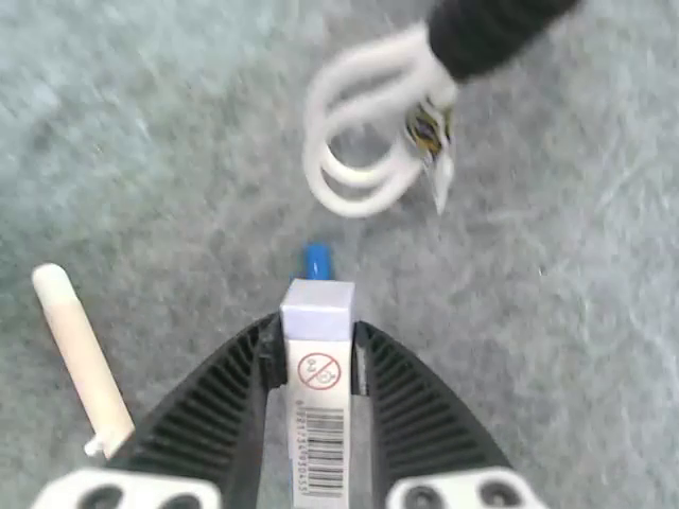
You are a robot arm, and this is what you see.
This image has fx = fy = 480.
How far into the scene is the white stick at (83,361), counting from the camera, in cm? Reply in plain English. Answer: Looking through the camera, the white stick at (83,361) is about 18.3 cm away.
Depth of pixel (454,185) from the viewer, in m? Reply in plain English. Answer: The depth of pixel (454,185) is 0.216 m.
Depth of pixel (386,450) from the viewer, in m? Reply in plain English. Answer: The distance from the camera to pixel (386,450) is 0.087 m.
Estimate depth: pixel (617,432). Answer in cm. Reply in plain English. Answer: The camera sees pixel (617,432) at a depth of 21.1 cm.
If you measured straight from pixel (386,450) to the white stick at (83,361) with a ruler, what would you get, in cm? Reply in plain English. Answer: As the crow flies, pixel (386,450) to the white stick at (83,361) is 14.2 cm.
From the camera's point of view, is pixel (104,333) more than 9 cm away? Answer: yes
